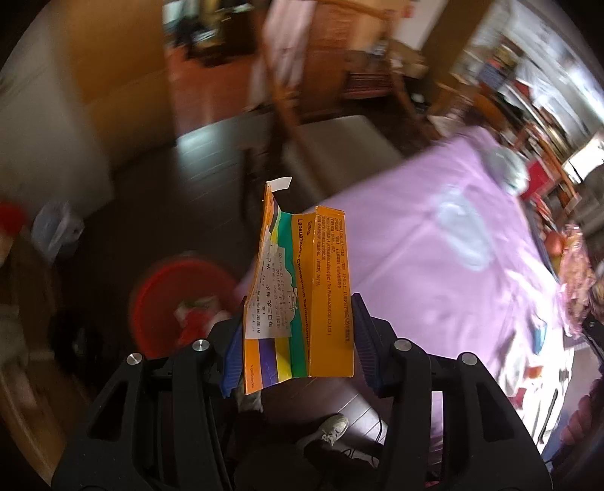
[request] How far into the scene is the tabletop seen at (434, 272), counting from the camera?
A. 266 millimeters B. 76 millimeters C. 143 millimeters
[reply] A.
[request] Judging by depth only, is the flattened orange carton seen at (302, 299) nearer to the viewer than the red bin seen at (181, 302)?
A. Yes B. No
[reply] A.
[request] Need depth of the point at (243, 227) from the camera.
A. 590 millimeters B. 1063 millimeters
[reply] B.
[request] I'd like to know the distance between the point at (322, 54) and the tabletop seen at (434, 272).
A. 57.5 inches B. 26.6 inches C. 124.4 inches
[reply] B.
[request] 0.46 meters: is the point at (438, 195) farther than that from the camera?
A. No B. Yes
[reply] A.
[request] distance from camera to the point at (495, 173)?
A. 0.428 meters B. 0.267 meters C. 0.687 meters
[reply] A.
